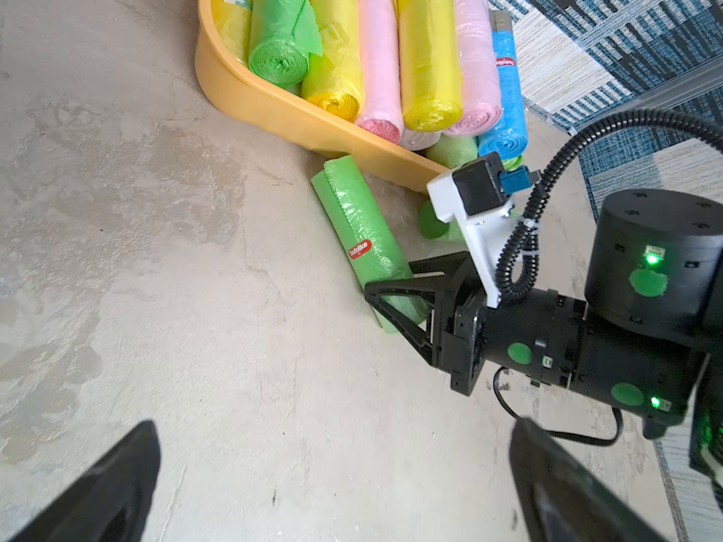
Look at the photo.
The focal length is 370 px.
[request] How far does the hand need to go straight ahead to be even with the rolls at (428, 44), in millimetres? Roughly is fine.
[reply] 266
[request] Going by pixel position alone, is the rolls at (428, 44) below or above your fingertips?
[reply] above
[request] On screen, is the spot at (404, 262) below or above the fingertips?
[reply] above
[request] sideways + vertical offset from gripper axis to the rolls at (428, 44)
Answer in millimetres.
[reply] right 74, up 72
